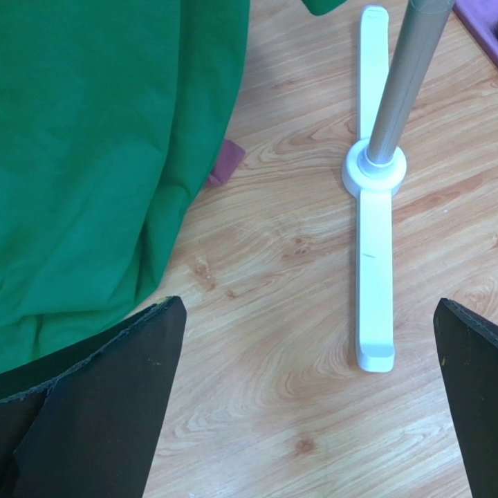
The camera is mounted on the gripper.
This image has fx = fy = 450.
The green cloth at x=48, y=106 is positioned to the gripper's left.
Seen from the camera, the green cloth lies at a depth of 10.7 inches.
